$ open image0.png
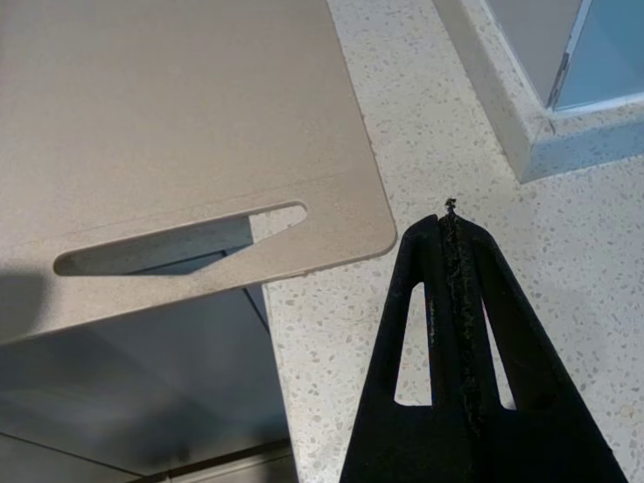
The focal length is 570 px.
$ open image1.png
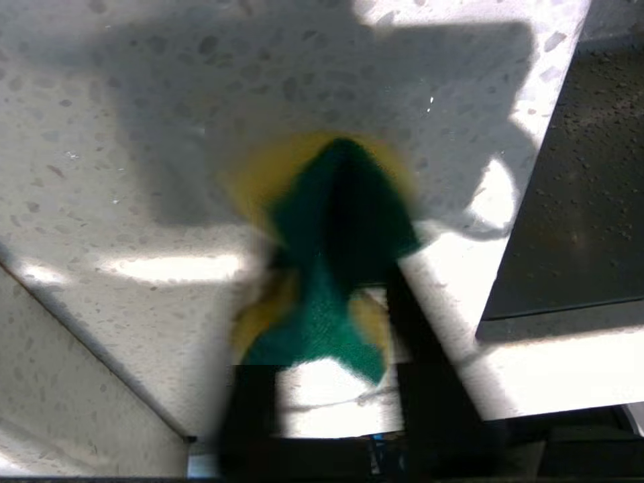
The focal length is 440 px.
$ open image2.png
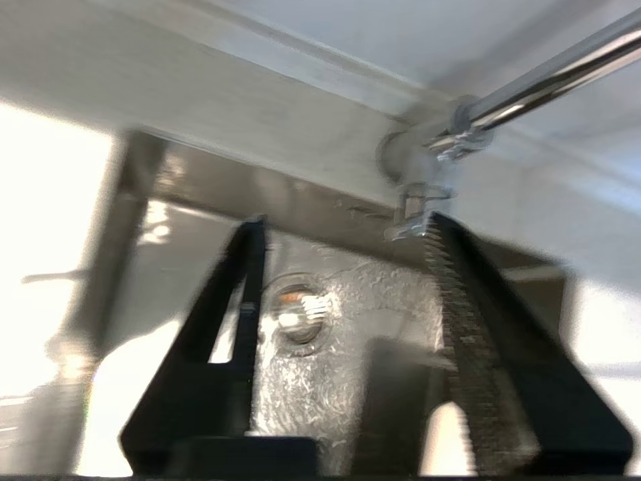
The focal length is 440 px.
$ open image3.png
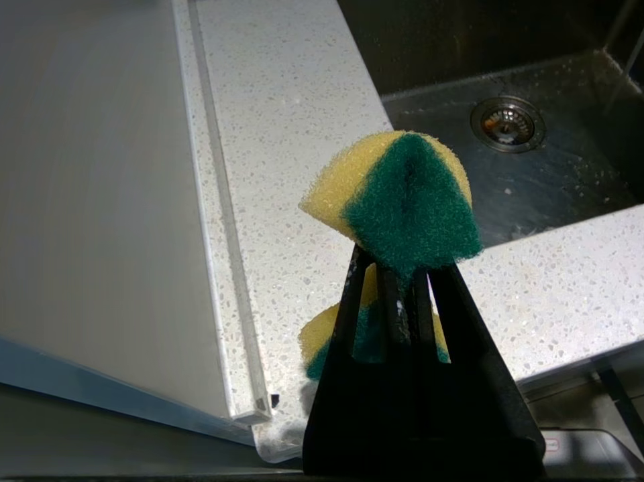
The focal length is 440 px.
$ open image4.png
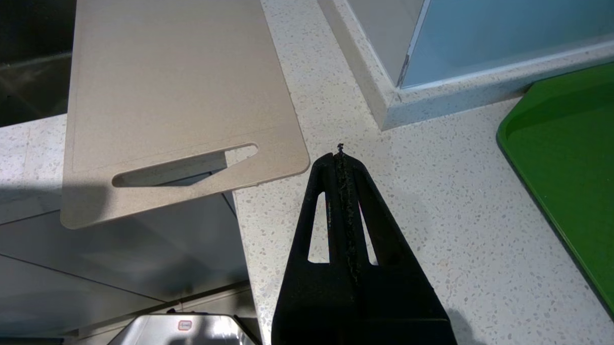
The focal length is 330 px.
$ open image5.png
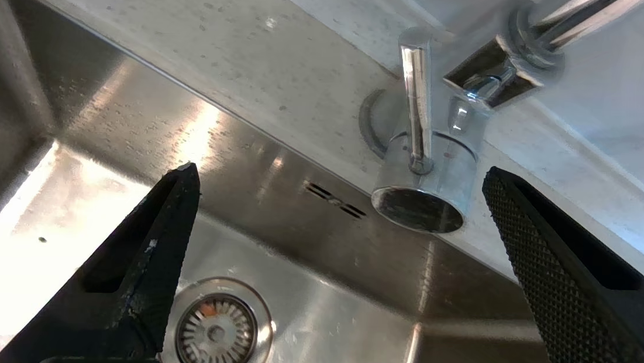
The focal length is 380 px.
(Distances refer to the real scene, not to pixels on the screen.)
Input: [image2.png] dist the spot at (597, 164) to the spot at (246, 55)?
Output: Just about 40.5 centimetres.
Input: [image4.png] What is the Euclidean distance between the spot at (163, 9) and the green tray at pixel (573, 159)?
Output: It comes to 53.3 centimetres.
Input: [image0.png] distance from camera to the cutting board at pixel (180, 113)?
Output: Maybe 39.9 centimetres.
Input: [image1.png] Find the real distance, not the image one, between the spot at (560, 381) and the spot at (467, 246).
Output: Somewhere around 14.1 centimetres.
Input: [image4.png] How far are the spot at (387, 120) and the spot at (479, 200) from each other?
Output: I'd say 11.8 centimetres.
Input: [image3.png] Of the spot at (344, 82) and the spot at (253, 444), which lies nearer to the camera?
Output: It's the spot at (253, 444).
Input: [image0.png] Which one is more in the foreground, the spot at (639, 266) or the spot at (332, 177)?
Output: Going with the spot at (639, 266).
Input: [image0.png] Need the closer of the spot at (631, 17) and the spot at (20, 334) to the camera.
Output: The spot at (631, 17) is the nearer one.
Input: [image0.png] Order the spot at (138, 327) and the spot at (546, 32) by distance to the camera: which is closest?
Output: That would be the spot at (546, 32).
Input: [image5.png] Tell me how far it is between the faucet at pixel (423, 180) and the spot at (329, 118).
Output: Approximately 9.6 centimetres.
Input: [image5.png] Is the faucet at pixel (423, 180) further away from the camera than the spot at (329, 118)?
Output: no
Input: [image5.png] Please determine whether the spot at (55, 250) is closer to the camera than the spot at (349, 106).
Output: no
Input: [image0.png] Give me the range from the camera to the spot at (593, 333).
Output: Depth: 29.0 centimetres.
